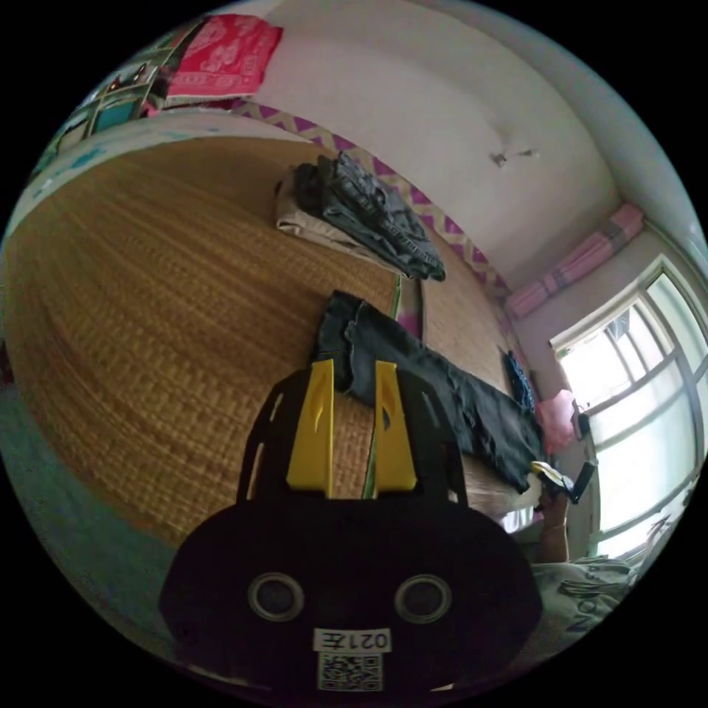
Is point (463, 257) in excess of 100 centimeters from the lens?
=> yep
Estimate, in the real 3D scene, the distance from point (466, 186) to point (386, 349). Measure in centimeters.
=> 242.0 centimeters
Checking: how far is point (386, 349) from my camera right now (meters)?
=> 0.407 meters
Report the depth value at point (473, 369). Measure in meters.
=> 0.746 meters
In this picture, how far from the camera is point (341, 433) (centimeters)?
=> 29.0 centimeters
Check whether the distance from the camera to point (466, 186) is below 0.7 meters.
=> nope
